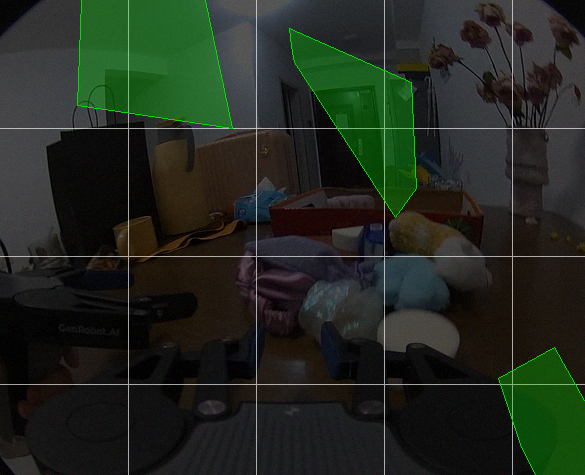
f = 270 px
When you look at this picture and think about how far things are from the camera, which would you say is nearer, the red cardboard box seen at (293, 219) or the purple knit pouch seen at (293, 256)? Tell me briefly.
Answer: Closer: the purple knit pouch
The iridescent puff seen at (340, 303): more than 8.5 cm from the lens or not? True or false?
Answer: True
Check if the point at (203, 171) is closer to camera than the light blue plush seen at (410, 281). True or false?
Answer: False
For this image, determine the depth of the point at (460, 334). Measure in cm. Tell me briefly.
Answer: About 20.2 cm.
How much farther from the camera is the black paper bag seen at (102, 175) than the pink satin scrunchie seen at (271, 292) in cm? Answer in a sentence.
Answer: The black paper bag seen at (102, 175) is farther by 24.2 cm.
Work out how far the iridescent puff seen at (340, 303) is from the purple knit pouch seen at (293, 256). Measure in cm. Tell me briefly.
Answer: Roughly 8.7 cm.
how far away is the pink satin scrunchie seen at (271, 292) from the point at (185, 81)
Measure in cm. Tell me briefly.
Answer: About 373.9 cm, straight-line.
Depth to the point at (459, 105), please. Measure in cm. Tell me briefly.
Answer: Close to 158.4 cm.
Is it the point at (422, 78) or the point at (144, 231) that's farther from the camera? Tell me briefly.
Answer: The point at (422, 78), by depth.
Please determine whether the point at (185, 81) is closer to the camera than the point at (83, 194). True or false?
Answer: False
